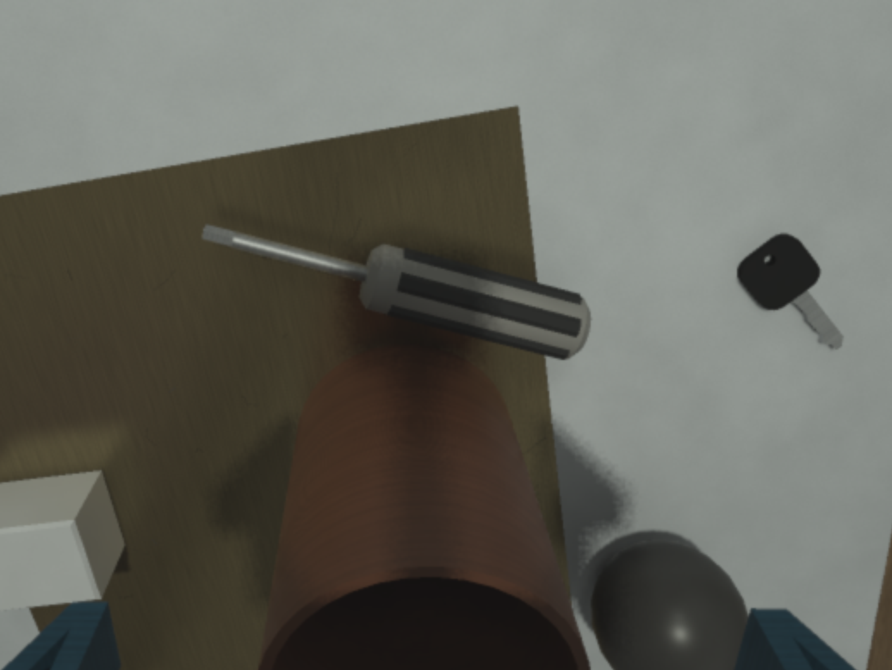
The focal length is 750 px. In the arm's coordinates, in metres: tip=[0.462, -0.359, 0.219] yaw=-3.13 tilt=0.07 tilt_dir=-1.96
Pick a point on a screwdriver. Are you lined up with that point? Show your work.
Screwdriver: at (446, 295)
Going straight down, the gripper lands at: (392, 234)
Offset right in the image ≈ 0.017 m
Offset up in the image ≈ -0.012 m
Image right, in the arm's axes = (cos(yaw), sin(yaw)) = (cos(-3.13), sin(-3.13)) = (-1.000, -0.012)
Image up, in the arm's axes = (-sin(yaw), cos(yaw)) = (0.012, -1.000)
Move = offset right × image right + offset up × image up = 0.017 × (-1.000, -0.012) + (-0.012) × (0.012, -1.000) = (-0.017, 0.012) m
Goal = tip + move = (0.462, -0.359) + (-0.017, 0.012) = (0.445, -0.347) m
Distance to move = √((-0.017)² + 0.012²) = 0.021 m
Lined up (within 0.02 m)? 0.021 ≥ 0.02, so no
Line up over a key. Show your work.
Key: at (787, 283)
Going straight down, the gripper lands at: (392, 234)
Offset right in the image ≈ 0.140 m
Offset up in the image ≈ -0.018 m
Image right, in the arm's axes = (cos(yaw), sin(yaw)) = (cos(-3.13), sin(-3.13)) = (-1.000, -0.012)
Image up, in the arm's axes = (-sin(yaw), cos(yaw)) = (0.012, -1.000)
Move = offset right × image right + offset up × image up = 0.140 × (-1.000, -0.012) + (-0.018) × (0.012, -1.000) = (-0.140, 0.016) m
Goal = tip + move = (0.462, -0.359) + (-0.140, 0.016) = (0.322, -0.343) m
Distance to move = √((-0.140)² + 0.016²) = 0.141 m
Lined up before the move (within 0.02 m)? 0.141 ≥ 0.02, so no
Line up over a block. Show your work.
Block: at (35, 543)
Going straight down, the gripper lands at: (392, 234)
Offset right in the image ≈ -0.127 m
Offset up in the image ≈ -0.105 m
Image right, in the arm's axes = (cos(yaw), sin(yaw)) = (cos(-3.13), sin(-3.13)) = (-1.000, -0.012)
Image up, in the arm's axes = (-sin(yaw), cos(yaw)) = (0.012, -1.000)
Move = offset right × image right + offset up × image up = -0.127 × (-1.000, -0.012) + (-0.105) × (0.012, -1.000) = (0.126, 0.107) m
Goal = tip + move = (0.462, -0.359) + (0.126, 0.107) = (0.588, -0.252) m
Distance to move = √(0.126² + 0.107²) = 0.165 m
Lined up before the move (within 0.02 m)? 0.165 ≥ 0.02, so no
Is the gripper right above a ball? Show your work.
Ball: at (669, 622)
Going straight down, the gripper lands at: (392, 234)
Offset right in the image ≈ 0.096 m
Offset up in the image ≈ -0.126 m
Image right, in the arm's axes = (cos(yaw), sin(yaw)) = (cos(-3.13), sin(-3.13)) = (-1.000, -0.012)
Image up, in the arm's axes = (-sin(yaw), cos(yaw)) = (0.012, -1.000)
Move = offset right × image right + offset up × image up = 0.096 × (-1.000, -0.012) + (-0.126) × (0.012, -1.000) = (-0.098, 0.125) m
Goal = tip + move = (0.462, -0.359) + (-0.098, 0.125) = (0.364, -0.234) m
Distance to move = √((-0.098)² + 0.125²) = 0.159 m
Lined up (within 0.02 m)? 0.159 ≥ 0.02, so no
